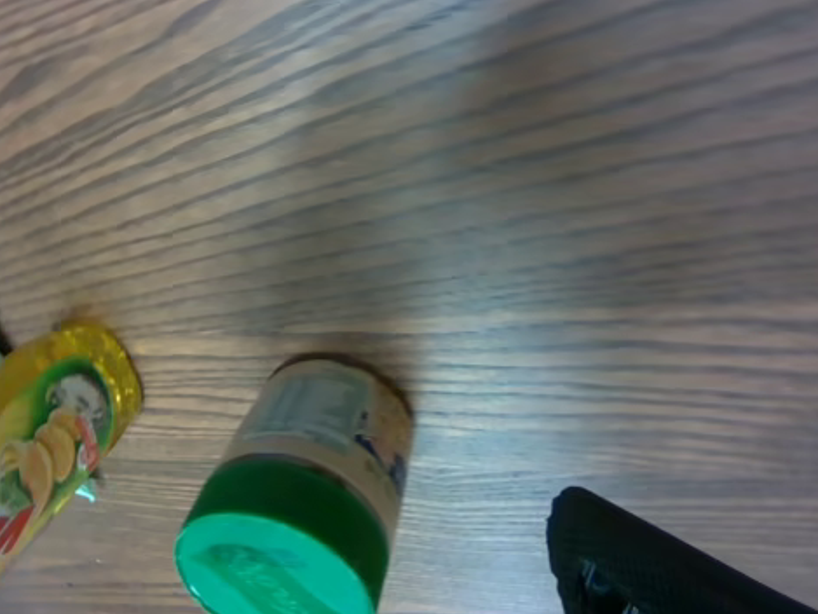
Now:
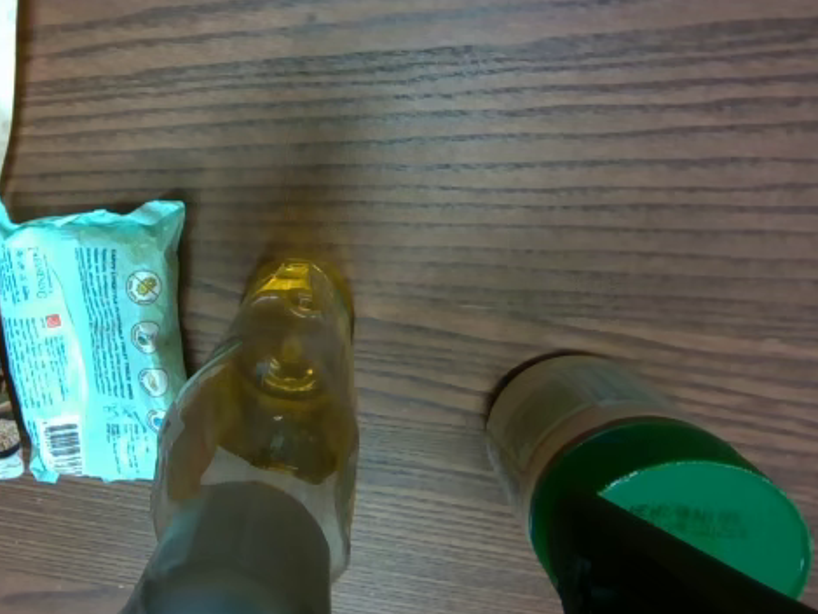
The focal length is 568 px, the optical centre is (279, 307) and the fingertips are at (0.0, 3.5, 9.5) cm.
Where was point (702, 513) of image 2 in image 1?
[263, 551]
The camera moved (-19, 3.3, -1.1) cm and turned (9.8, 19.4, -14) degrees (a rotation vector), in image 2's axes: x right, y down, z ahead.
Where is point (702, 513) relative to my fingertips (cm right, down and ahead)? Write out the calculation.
Match in image 1: (263, 551)
Lens distortion: small
With the camera's turn undone = (263, 551) rotated by (-9.8, -19.4, 14) degrees = (-37, 667)
Parallax in x = -37 - 702 = -739 px
Pixels from centre = -37 - 279 = -316 px
Depth = (focal length * move right - pixels from centre * move ahead) / parallax = (568 * (-19) - (-316) * (-1.1)) / (-739) = (-10792 - 347.6) / (-739) = -11139.6 / (-739) = 15.1 cm
Right of the camera = (x - centre x) * depth / focal length = (702 - 279) * 15.1 / 568 = 11.2 cm
Down from the camera = (y - centre y) * depth / focal length = (513 - 307) * 15.1 / 568 = 5.5 cm
Offset = (right, down, depth) - fingertips = (11.2, 5.5, 15.1) - (0.0, 3.5, 9.5) = (11.2, 2.0, 5.6) cm
Is that point where the fingertips would close? no
